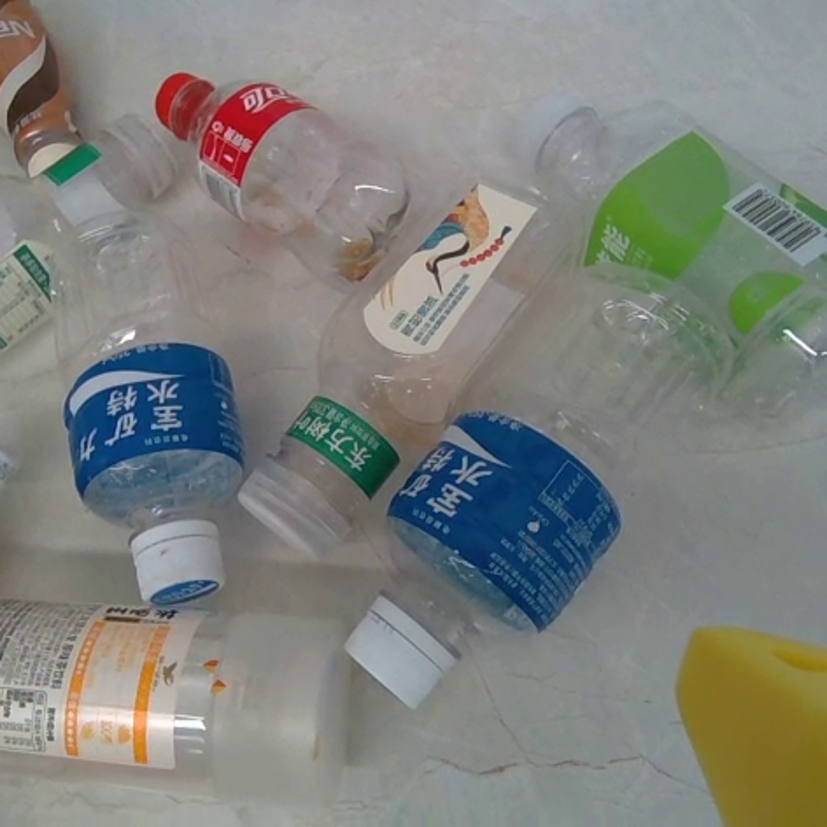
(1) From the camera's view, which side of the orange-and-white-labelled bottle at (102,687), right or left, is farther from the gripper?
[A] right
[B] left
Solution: B
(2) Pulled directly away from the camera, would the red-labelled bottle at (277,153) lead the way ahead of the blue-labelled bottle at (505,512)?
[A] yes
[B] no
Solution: A
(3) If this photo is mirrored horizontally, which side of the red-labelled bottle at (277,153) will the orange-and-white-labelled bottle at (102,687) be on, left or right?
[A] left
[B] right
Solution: B
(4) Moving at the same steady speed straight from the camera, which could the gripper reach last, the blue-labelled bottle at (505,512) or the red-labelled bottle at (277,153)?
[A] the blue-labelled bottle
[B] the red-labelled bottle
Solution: B
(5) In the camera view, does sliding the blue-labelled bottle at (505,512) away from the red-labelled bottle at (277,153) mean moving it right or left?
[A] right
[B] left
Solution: A
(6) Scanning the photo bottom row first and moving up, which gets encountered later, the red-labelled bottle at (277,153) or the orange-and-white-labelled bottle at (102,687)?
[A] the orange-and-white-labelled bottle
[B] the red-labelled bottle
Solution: B
